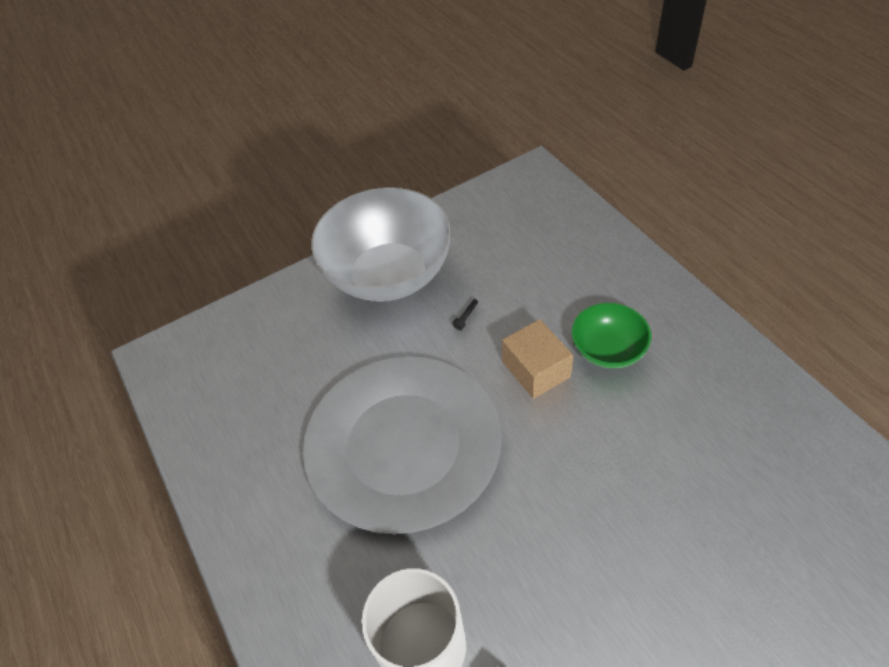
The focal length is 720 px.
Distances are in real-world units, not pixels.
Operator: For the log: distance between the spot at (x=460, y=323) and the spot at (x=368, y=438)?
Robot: 7.1 inches.
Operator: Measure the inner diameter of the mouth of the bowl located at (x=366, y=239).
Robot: 6.6 inches.
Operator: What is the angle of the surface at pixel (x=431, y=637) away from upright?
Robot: 90°.
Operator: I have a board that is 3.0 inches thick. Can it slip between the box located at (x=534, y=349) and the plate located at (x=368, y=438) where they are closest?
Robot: No.
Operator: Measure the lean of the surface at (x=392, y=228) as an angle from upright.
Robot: 41°.
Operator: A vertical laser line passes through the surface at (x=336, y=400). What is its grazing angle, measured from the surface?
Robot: 79°.
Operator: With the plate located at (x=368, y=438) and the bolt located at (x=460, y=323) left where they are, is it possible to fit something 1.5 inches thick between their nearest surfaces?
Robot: Yes.
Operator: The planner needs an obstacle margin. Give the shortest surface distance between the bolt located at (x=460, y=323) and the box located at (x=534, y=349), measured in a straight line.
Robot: 2.6 inches.
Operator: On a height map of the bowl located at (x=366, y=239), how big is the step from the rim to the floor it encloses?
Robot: 2.5 inches.
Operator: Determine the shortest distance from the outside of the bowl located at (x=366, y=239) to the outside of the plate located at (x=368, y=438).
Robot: 2.9 inches.
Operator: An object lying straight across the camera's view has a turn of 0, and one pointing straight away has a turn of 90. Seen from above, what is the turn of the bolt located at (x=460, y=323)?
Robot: 58°.
